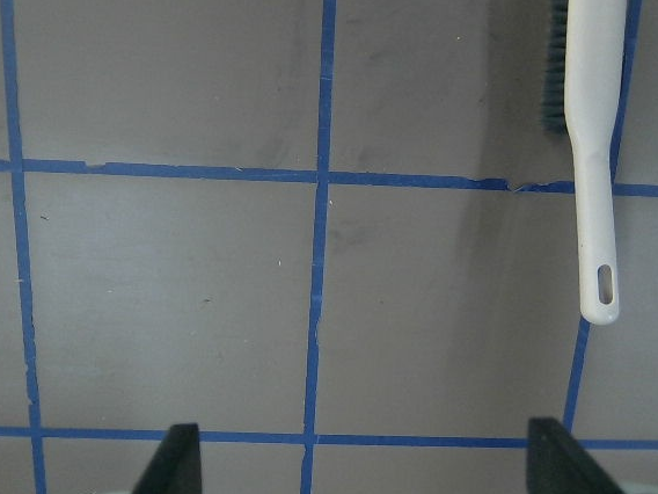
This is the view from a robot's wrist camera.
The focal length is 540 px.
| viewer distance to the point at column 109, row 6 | 15.6 inches. |
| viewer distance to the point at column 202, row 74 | 16.2 inches. |
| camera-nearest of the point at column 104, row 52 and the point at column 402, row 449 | The point at column 104, row 52. |
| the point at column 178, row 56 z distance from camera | 16.0 inches. |
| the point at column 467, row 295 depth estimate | 18.3 inches. |
